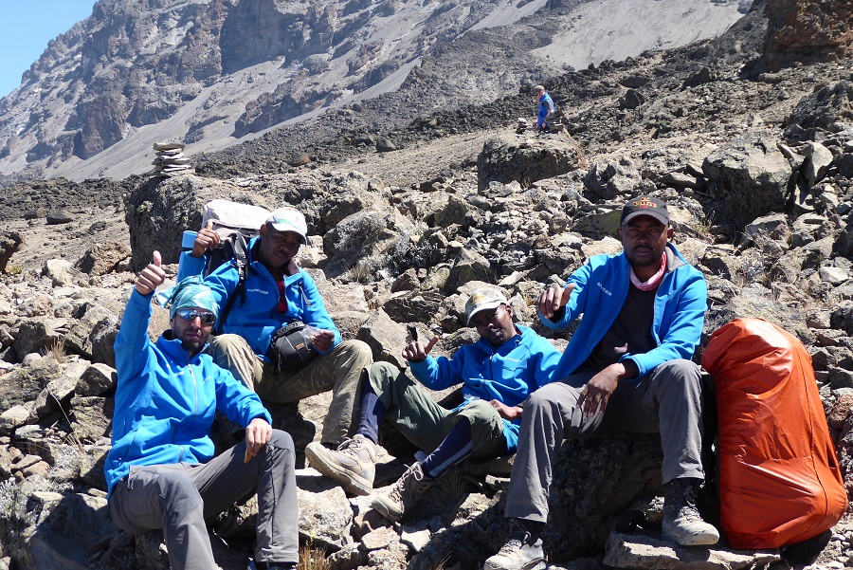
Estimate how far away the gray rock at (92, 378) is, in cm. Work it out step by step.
Endpoints: (76, 384), (116, 383)
Physical size ≈ 28.4 cm
Size in pixels = √((116 - 76)² + (384 - 383)²) = 40 px
Focal length ≈ 780 px
Distance from the camera = focal length · physical size / size in pixels = 780 · 28.4 / 40 = 553.8 cm
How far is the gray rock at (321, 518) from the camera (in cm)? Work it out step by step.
Endpoints: (334, 486), (334, 551)
Physical size ≈ 34.3 cm
Size in pixels = 551 - 486 = 65 px
Distance from the camera = focal length · physical size / size in pixels = 780 · 34.3 / 65 = 411.6 cm
